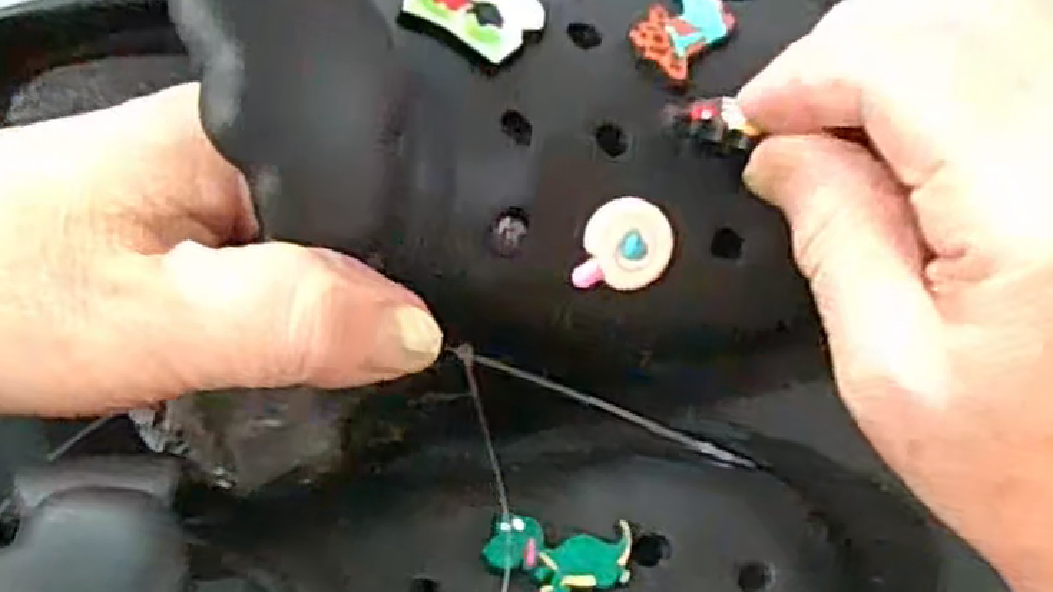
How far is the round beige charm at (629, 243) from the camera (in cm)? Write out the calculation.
Opposite edges: (581, 243), (675, 243)
True size ~ 2.0 cm
Size in pixels = 675 - 581 = 94 px
Focal length ~ 1060 px
Distance from the camera = focal length * true size / size in pixels = 1060 * 2.0 / 94 = 22.6 cm
